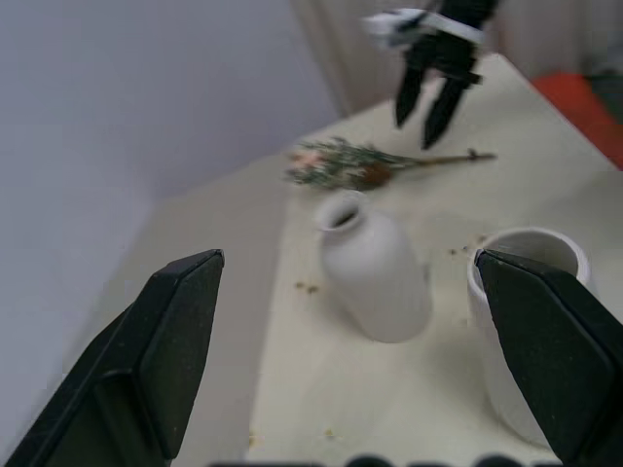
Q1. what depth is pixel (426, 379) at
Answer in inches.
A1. 12.5 inches

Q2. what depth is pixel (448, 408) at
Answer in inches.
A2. 11.6 inches

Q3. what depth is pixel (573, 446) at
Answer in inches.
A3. 2.7 inches

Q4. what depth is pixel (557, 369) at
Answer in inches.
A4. 2.8 inches

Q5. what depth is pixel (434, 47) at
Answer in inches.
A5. 14.9 inches

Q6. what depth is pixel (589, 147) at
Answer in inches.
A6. 16.2 inches

